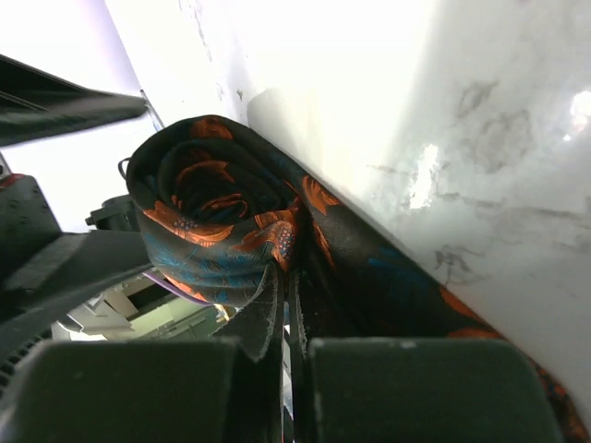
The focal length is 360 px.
So how far away from us is the spot at [113, 245] in this picture?
[1] 20 cm [2] 11 cm [3] 6 cm
1
depth from camera for the spot at [78, 77]
[1] 65 cm [2] 186 cm [3] 110 cm [4] 38 cm
1
Checking: how far is the spot at [44, 170] from my camera right now?
[1] 125 cm [2] 72 cm
2
how far away is the spot at [264, 333] from the camera in this shot
[1] 8 cm [2] 4 cm [3] 16 cm
1
